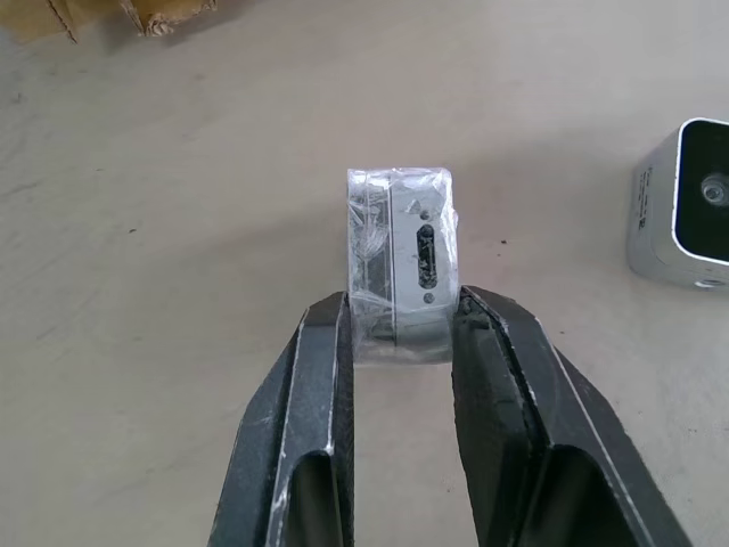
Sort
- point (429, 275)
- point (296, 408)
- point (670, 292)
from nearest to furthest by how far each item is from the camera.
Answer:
1. point (296, 408)
2. point (429, 275)
3. point (670, 292)

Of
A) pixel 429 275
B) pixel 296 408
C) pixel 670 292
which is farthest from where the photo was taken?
pixel 670 292

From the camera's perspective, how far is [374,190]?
102 millimetres

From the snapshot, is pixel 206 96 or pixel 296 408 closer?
pixel 296 408

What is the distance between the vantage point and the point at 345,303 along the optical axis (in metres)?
0.096

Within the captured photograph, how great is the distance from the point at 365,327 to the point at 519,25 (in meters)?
0.133

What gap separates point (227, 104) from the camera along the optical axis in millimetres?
152

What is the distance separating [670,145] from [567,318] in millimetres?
56

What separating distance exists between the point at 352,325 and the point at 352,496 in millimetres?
34

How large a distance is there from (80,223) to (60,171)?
21 mm

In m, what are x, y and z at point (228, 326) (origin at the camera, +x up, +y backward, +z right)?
(-0.016, -0.130, -0.038)

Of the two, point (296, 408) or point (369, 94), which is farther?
point (369, 94)

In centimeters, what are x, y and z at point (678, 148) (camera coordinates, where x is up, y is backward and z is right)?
(3.4, -12.0, 8.7)

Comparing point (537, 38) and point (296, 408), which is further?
point (537, 38)

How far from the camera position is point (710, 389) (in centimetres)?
12.3

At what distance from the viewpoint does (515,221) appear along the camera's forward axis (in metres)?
0.137

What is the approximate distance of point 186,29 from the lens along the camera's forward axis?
16.0cm

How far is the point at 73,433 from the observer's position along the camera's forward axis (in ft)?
0.408

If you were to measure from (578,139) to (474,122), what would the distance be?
0.112 ft

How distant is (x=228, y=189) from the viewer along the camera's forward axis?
0.143 metres

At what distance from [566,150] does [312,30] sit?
9.8cm

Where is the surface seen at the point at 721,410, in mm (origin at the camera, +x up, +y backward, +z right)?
(-38, -121, 99)

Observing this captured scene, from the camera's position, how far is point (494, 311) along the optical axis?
0.268 ft
